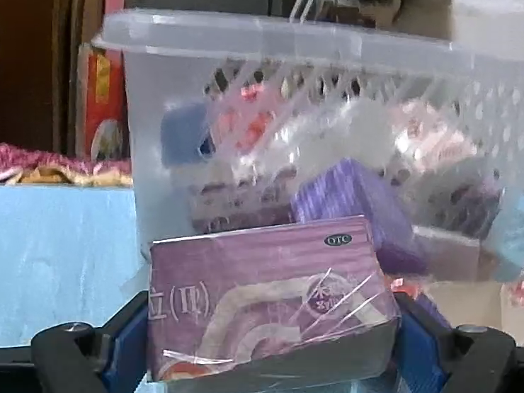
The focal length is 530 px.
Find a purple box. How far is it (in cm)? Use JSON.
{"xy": [348, 189], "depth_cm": 23.2}
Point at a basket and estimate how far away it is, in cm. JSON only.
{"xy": [191, 64], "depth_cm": 22.6}
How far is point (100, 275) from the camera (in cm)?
25.9
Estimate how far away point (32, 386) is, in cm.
8.9
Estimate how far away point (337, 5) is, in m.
1.764
